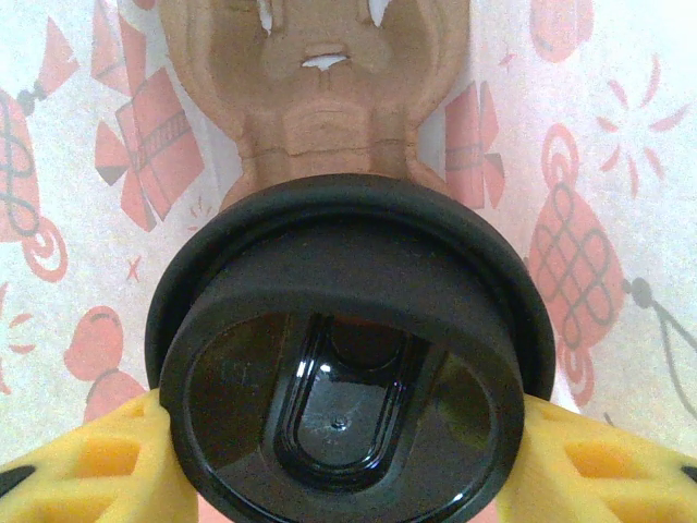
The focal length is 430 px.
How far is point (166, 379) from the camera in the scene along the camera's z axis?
7.3 centimetres

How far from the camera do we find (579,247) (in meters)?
0.096

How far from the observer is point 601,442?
0.226ft

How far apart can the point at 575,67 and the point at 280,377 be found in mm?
84

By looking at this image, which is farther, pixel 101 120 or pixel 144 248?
pixel 144 248

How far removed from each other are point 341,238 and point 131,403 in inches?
1.98

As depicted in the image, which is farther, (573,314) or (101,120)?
(101,120)

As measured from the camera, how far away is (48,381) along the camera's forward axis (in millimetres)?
103

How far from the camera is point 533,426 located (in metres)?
0.074

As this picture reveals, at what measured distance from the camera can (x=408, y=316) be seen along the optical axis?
0.063 m

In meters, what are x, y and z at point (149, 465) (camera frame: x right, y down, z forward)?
(-0.031, 0.032, 0.065)

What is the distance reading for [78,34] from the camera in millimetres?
122

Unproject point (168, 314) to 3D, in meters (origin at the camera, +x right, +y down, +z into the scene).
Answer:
(-0.037, 0.011, 0.085)

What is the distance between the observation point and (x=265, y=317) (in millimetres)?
71

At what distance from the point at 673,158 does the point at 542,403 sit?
0.048 meters

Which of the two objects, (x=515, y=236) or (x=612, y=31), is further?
(x=515, y=236)

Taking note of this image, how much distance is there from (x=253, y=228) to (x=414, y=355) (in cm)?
3.7

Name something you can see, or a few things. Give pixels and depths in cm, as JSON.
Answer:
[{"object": "takeout coffee", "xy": [344, 371], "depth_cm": 7.6}, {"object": "brown pulp carrier", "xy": [317, 99], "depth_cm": 16.0}]
